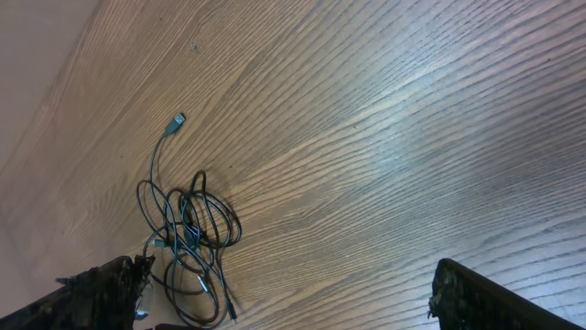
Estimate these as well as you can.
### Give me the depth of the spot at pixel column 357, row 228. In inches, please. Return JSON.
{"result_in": 13.2}

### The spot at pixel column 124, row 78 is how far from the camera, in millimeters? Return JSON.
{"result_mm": 489}

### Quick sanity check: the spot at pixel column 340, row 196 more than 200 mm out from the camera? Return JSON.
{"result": true}

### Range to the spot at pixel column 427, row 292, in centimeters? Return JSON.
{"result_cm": 31.0}

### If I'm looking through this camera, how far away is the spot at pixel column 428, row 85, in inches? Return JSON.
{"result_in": 10.7}

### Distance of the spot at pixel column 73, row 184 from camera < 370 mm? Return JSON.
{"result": false}

